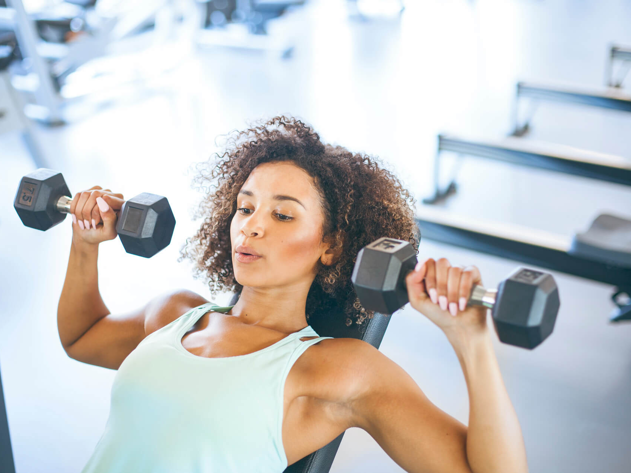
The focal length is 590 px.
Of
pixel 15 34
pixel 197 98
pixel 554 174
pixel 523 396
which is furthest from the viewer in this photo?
pixel 197 98

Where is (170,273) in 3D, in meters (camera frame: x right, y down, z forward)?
(-0.68, 0.18, 2.78)

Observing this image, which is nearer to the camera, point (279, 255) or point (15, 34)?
point (279, 255)

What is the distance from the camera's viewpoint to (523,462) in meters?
0.90

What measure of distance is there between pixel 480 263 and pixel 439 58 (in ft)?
12.1

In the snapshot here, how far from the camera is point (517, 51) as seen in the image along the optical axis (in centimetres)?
596

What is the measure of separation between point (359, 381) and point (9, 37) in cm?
355

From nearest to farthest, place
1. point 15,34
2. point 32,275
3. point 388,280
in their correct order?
1. point 388,280
2. point 32,275
3. point 15,34

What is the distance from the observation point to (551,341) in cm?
229

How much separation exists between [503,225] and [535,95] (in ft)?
5.17

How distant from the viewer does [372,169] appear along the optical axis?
133 cm

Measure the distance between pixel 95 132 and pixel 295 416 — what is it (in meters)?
3.72

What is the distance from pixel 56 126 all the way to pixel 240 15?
2.82 metres

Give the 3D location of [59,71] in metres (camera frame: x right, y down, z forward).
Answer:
(-1.84, -1.19, 4.25)

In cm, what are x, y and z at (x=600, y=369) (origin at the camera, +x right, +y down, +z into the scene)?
(102, 48, 214)

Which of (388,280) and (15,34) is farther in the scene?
(15,34)

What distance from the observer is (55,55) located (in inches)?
177

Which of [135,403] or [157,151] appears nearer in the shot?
[135,403]

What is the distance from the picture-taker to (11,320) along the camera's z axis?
2.40 meters

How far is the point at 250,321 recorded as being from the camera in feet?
4.00

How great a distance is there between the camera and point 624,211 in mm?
3257

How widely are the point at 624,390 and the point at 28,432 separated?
6.53ft

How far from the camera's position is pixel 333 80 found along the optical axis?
519 centimetres
